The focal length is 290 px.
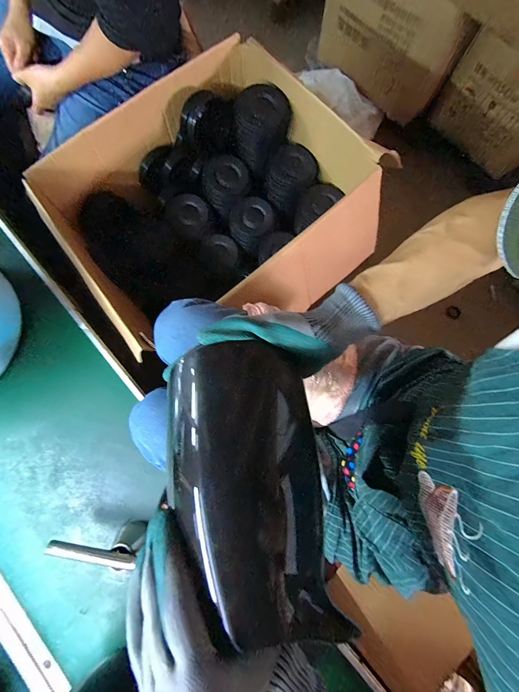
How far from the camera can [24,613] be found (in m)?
0.445

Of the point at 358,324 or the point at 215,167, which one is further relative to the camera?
the point at 215,167

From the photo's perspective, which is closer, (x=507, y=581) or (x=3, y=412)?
(x=507, y=581)

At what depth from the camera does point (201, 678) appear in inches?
5.77

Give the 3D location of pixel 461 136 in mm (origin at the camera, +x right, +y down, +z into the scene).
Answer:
(924, -960, 1330)

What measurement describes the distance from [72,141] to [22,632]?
883 mm

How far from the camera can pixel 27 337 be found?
0.572 m

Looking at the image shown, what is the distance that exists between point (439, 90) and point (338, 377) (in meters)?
1.556

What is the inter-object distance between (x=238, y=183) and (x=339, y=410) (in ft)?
2.150

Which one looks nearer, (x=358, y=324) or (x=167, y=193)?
(x=358, y=324)

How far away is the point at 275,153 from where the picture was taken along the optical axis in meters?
0.741

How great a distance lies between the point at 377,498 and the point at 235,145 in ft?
2.742

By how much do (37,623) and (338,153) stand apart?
3.500ft

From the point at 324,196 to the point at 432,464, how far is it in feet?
2.202

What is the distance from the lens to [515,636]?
18.0 cm

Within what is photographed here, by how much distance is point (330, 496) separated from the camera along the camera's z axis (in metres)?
0.404

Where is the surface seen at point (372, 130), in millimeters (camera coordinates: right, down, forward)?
(574, -1095, 1480)

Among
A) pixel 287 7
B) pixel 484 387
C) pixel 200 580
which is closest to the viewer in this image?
pixel 200 580

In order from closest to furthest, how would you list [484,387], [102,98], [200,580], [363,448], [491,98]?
[200,580] → [484,387] → [363,448] → [102,98] → [491,98]

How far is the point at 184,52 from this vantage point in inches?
28.48

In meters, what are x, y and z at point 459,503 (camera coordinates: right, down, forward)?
(0.175, 0.138, 0.254)

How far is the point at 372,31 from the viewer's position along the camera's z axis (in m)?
1.270

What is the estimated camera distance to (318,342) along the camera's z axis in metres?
0.248
